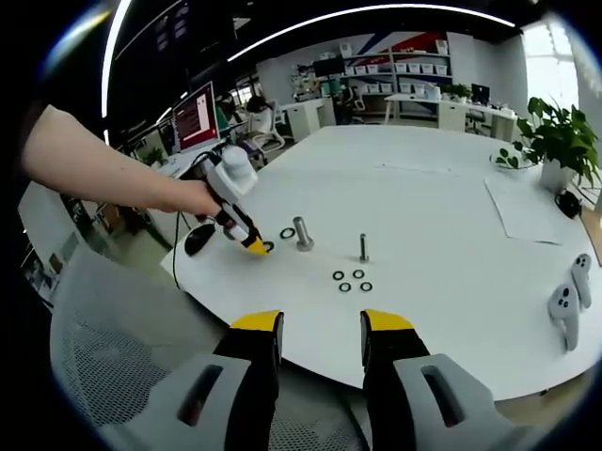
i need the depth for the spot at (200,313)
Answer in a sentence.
The distance between the lens and the spot at (200,313) is 31 centimetres.
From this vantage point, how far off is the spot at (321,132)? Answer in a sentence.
The spot at (321,132) appears at a camera distance of 109 centimetres.
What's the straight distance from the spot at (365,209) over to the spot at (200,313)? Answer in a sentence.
A straight line from the spot at (365,209) to the spot at (200,313) would be 41 centimetres long.
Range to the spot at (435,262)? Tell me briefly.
The camera depth at the spot at (435,262) is 29 centimetres.
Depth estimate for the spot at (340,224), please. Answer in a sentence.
The z-distance from the camera to the spot at (340,224) is 42 centimetres.
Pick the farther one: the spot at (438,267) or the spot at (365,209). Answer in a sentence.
Given the spot at (438,267) and the spot at (365,209), the farther one from the lens is the spot at (365,209).
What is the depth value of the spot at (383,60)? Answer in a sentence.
The spot at (383,60) lies at roughly 356 centimetres from the camera.
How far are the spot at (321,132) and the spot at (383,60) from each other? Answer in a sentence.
Going straight from the spot at (321,132) to the spot at (383,60) covers 476 centimetres.
